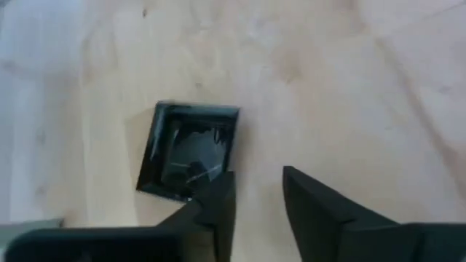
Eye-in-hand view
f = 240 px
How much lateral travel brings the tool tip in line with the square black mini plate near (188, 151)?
left: 4.1 cm
